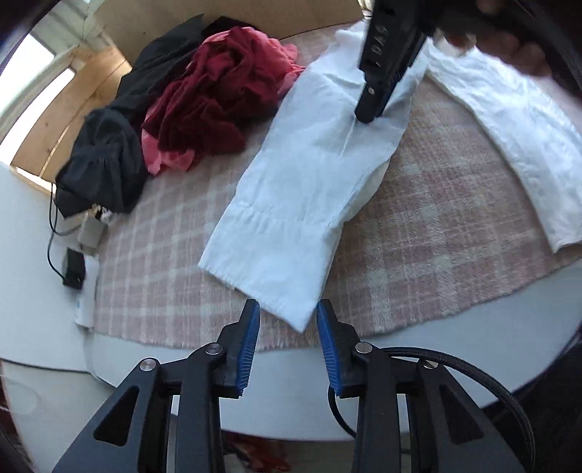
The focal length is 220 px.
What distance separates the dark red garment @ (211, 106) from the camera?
173 millimeters.

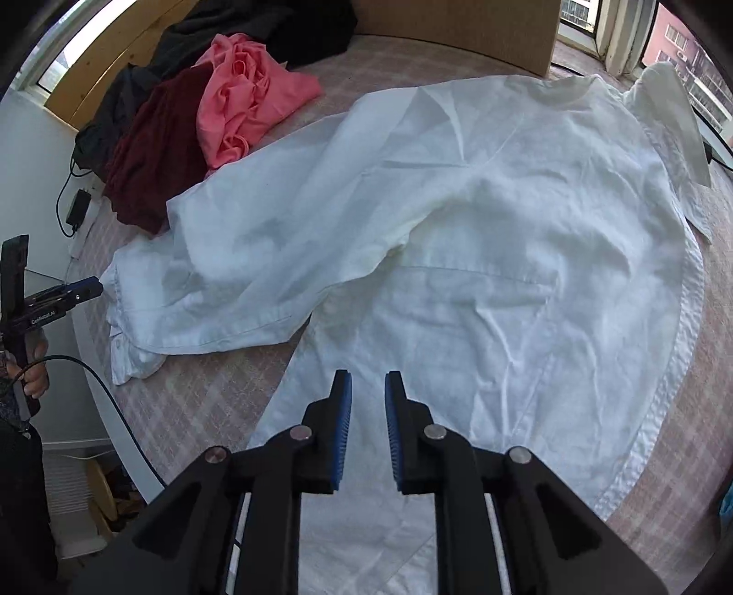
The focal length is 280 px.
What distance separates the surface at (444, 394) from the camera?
139 millimeters.

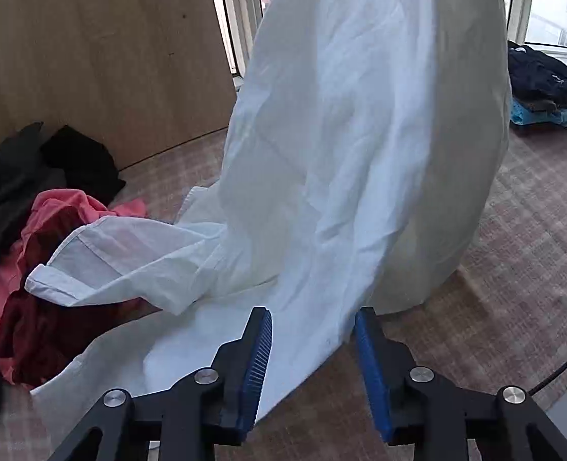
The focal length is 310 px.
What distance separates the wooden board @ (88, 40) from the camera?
331 millimeters.

